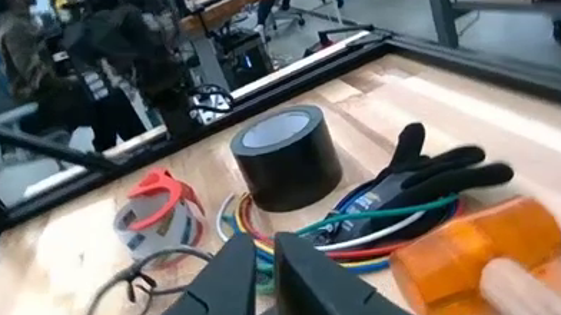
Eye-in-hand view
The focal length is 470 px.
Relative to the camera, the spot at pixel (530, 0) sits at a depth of 178.1 centimetres.
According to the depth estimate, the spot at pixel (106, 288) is 40.4 centimetres from the camera.
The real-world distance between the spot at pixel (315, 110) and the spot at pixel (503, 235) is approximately 25.0 centimetres.
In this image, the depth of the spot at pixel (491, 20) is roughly 301.4 centimetres.
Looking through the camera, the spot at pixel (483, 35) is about 286.9 centimetres away.
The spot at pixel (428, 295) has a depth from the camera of 29.3 centimetres.
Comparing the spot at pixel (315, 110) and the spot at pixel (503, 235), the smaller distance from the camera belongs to the spot at pixel (503, 235).
